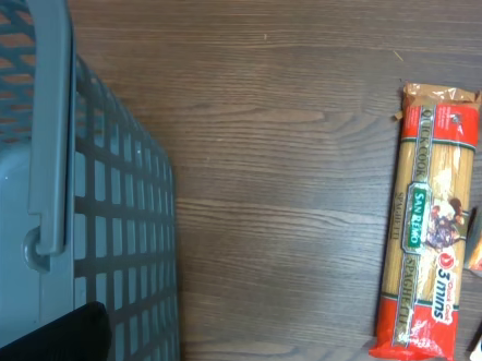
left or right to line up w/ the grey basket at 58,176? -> left
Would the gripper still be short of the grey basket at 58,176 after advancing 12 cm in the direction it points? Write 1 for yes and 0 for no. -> 0
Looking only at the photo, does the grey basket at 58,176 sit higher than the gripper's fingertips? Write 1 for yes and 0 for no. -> 1
